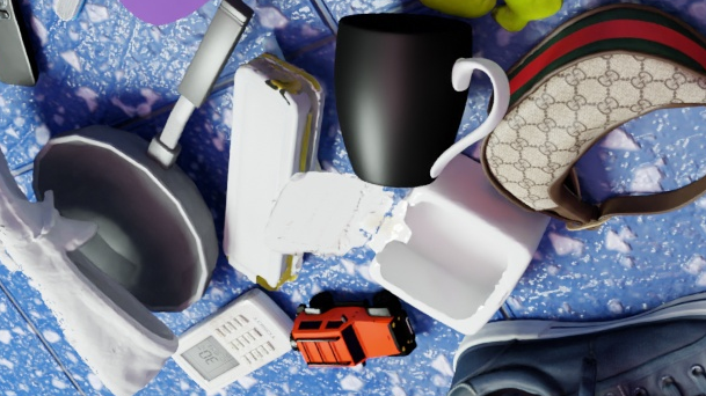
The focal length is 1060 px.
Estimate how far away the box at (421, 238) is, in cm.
74.3
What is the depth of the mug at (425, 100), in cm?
65.7
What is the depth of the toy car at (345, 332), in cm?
84.3
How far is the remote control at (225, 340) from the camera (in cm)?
92.9
